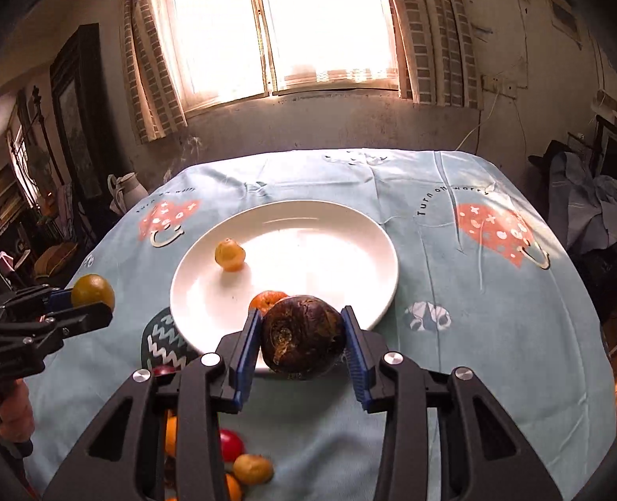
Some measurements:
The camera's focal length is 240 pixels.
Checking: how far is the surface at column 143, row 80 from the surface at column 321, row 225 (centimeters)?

117.4

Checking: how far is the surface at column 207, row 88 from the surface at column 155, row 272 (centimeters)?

108.4

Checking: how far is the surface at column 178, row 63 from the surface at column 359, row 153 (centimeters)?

112.9

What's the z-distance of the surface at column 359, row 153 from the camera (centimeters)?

52.6

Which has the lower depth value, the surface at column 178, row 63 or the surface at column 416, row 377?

surface at column 416, row 377

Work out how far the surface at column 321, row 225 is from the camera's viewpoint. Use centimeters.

32.7

